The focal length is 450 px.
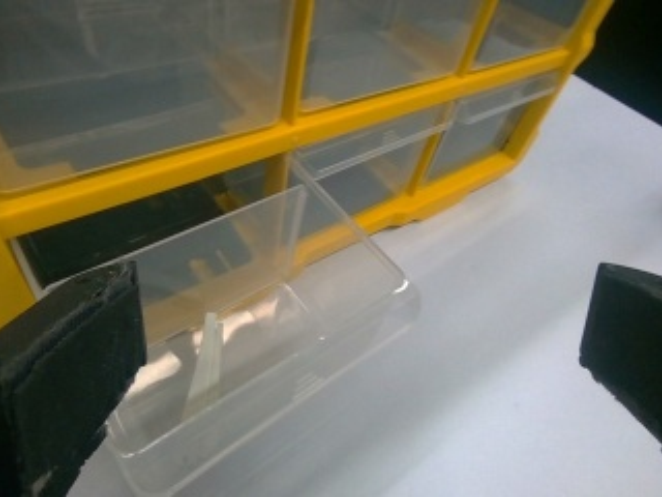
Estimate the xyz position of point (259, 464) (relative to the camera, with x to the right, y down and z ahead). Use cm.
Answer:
(-3.5, 10.7, 22.1)

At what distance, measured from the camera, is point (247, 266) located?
0.23 m

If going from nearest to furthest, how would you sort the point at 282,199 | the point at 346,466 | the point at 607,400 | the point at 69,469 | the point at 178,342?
the point at 69,469
the point at 282,199
the point at 346,466
the point at 178,342
the point at 607,400

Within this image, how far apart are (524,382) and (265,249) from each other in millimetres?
183

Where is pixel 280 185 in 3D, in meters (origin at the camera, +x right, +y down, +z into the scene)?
(-0.025, -0.032, 0.225)

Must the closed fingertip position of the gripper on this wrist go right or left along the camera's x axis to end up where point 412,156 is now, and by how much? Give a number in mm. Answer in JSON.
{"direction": "right", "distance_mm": 47}

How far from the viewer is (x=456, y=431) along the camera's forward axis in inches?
9.90

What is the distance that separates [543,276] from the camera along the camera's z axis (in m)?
0.35

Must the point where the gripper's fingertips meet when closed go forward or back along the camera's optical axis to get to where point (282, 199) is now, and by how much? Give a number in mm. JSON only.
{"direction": "forward", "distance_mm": 92}

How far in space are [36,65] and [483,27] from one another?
0.22m

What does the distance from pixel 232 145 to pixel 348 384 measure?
149 millimetres

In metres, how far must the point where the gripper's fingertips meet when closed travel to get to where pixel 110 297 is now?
0.06

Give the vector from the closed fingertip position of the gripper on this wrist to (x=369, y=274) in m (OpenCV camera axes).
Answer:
(0.009, 0.004, 0.084)

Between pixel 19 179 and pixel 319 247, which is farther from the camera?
pixel 319 247

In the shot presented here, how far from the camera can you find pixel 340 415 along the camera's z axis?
0.25 m

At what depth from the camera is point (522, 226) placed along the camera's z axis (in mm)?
380

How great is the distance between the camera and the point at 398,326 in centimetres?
17.6

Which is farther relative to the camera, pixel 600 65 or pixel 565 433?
pixel 600 65

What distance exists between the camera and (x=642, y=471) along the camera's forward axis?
0.842 feet

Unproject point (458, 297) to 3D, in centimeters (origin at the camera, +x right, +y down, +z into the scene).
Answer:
(8.9, 3.4, 31.6)

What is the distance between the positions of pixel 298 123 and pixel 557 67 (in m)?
0.23

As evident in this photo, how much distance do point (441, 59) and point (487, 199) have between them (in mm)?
179

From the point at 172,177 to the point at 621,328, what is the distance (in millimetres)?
157

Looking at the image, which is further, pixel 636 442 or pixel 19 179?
pixel 636 442

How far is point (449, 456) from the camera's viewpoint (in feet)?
0.79

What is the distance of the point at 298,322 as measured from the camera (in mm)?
279

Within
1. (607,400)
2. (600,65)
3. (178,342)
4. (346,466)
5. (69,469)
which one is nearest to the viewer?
(69,469)
